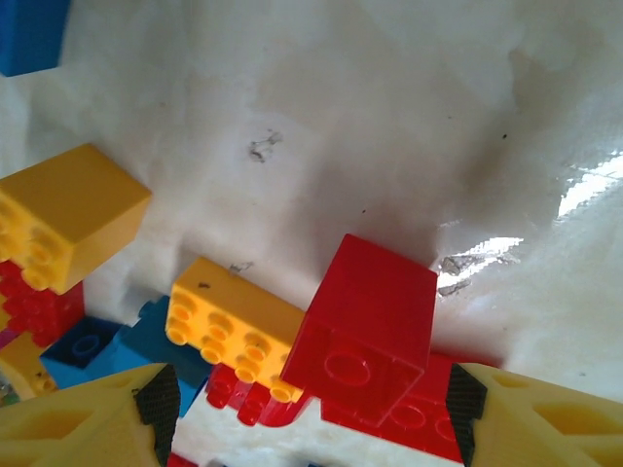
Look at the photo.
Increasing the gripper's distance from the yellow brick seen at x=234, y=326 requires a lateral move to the right.
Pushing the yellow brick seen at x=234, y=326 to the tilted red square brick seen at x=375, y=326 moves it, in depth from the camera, closer
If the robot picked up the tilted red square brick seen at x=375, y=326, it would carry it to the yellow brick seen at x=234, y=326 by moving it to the left in the frame.
